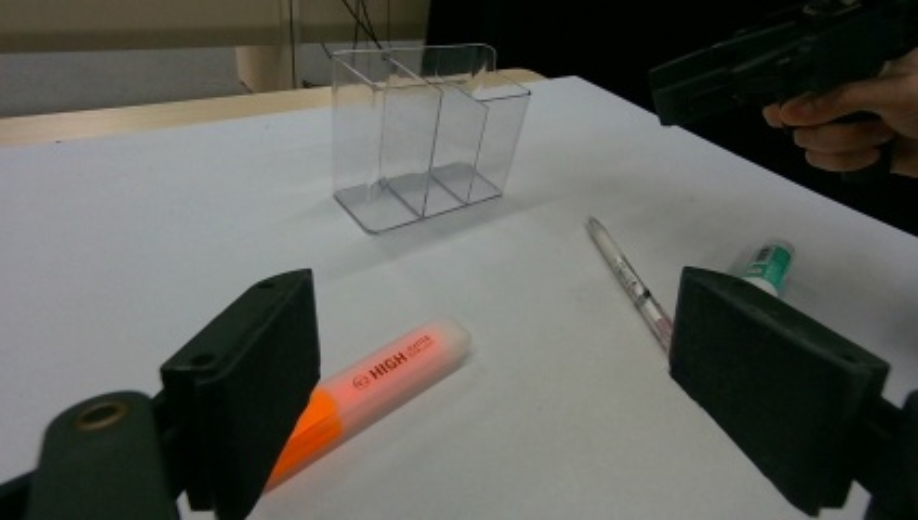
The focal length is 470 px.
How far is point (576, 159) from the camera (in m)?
0.469
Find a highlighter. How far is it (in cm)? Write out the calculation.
Position in the image: (379, 380)
Edges: (340, 373), (372, 422)
Apparent size = sqrt((372 - 340)**2 + (422 - 373)**2) = 59 px
Actual size ~ 2.6 cm
Distance = focal length * actual size / apparent size = 470 * 2.6 / 59 = 20.7 cm
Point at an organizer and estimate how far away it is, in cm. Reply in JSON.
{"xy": [431, 131], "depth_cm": 29.2}
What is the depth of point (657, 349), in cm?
28.1
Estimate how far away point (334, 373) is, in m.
0.231
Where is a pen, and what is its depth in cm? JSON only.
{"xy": [633, 287], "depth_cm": 31.3}
